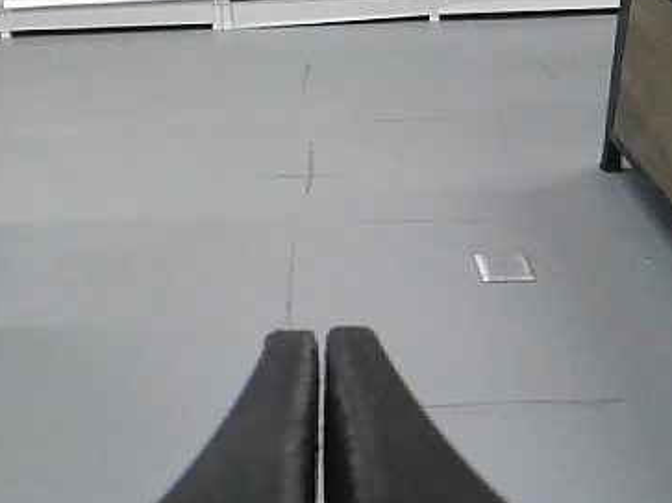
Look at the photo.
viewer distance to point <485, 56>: 3.4 m
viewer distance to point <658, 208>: 2.3 m
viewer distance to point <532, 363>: 1.8 m
